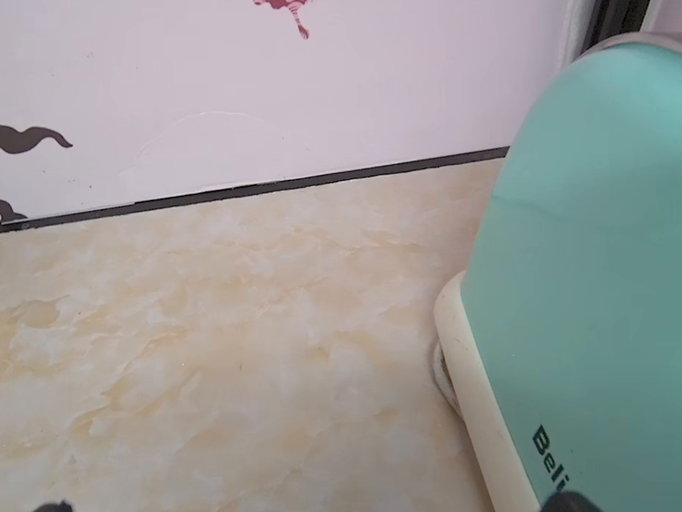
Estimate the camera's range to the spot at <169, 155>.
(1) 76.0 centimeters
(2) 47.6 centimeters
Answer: 2
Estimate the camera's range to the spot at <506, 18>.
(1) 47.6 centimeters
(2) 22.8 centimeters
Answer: 1
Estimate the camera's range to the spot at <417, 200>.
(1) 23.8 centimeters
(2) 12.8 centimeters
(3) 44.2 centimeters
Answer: 3
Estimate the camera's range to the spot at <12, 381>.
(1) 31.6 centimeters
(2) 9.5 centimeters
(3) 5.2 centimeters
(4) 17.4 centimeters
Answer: 1
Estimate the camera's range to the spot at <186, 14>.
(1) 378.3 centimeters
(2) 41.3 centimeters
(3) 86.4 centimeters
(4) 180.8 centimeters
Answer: 2
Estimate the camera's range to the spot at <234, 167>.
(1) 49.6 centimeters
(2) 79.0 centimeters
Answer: 1
